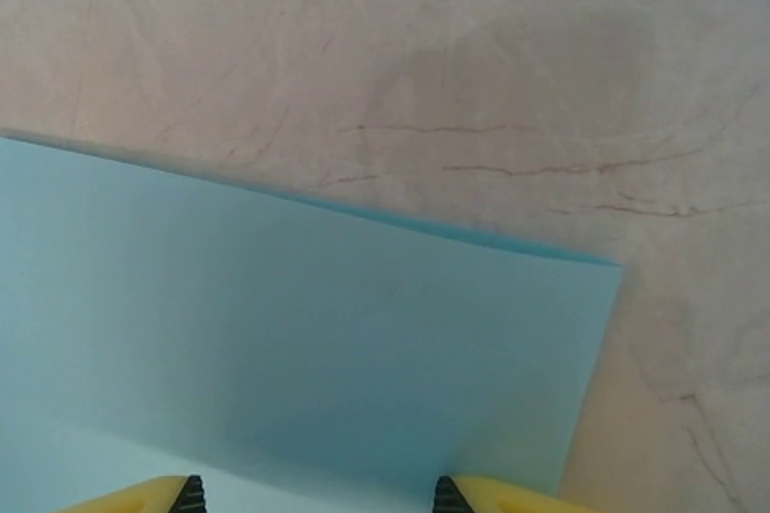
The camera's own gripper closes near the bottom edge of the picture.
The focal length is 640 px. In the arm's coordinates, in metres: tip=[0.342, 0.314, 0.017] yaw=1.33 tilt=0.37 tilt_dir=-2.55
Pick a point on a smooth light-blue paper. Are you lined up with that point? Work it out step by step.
Smooth light-blue paper: at (326, 355)
Where the gripper would land: (330, 487)
Error right in the image ~ 0.000 m
Error up in the image ~ 0.022 m
Image right, in the arm's axes = (cos(yaw), sin(yaw)) = (cos(1.33), sin(1.33)) = (0.238, 0.971)
Image up, in the arm's axes = (-sin(yaw), cos(yaw)) = (-0.971, 0.238)
Move = error right * image right + error up * image up = 0.000 * (0.238, 0.971) + 0.022 * (-0.971, 0.238) = (-0.021, 0.005) m
Target = tip + move = (0.342, 0.314) + (-0.021, 0.005) = (0.321, 0.319) m
Distance to move = sqrt((-0.021)**2 + 0.005**2) = 0.022 m
Lined up (within 0.02 m)? 0.022 >= 0.02, so no
